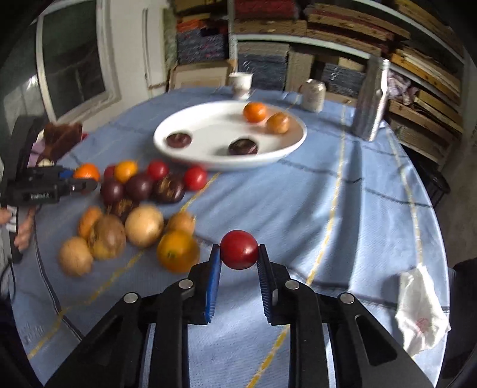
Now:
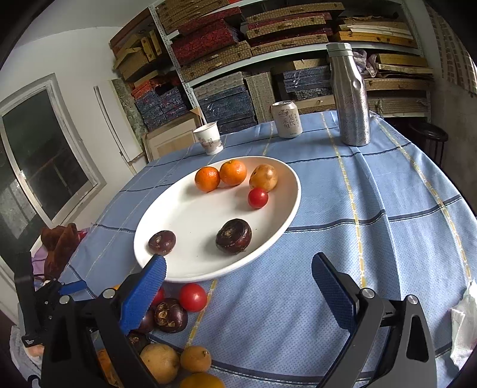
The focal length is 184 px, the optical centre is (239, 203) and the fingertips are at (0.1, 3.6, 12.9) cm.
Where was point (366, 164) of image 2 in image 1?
[362, 150]
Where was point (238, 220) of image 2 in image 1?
[251, 138]
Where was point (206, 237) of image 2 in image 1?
[218, 146]
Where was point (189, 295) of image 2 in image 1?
[193, 175]
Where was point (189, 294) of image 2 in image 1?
[193, 174]
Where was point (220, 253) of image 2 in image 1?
[228, 154]
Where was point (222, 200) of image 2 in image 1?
[239, 128]
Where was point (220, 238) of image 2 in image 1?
[232, 146]
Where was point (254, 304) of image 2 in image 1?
[243, 198]
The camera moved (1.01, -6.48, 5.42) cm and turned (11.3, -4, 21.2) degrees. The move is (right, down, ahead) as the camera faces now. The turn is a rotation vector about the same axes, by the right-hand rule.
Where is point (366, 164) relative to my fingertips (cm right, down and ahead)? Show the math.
Match in image 1: (362, 150)
Lens distortion: too large to triangulate
Depth by eye: about 24.0 cm
Right of the camera: about 20.4 cm
Down from the camera: about -6.3 cm
From the fingertips = (right, down, depth) - fingertips = (20.4, -6.3, 24.0) - (0.1, 3.6, 12.9) = (20.3, -9.9, 11.1) cm
If I closed now, would that point be between the fingertips? no
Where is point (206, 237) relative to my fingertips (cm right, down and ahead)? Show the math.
Match in image 1: (218, 146)
Lens distortion: small
Without the rotation = (218, 146) rotated by (-11.3, 4, -21.2) degrees = (219, 192)
Shift in y = 192 - 237 = -45 px
Pixels from centre = 192 - 203 = -11 px
Depth = (focal length * move down - pixels from centre * move ahead) / shift = (184 * (-6.48) - (-11) * 5.42) / (-45) = (-1192.32 - (-59.62)) / (-45) = -1132.7 / (-45) = 25.2 cm
Right of the camera: about -4.7 cm
Down from the camera: about 4.8 cm
From the fingertips = (right, down, depth) - fingertips = (-4.7, 4.8, 25.2) - (0.1, 3.6, 12.9) = (-4.8, 1.2, 12.3) cm
If I closed now, would that point be between the fingertips? no
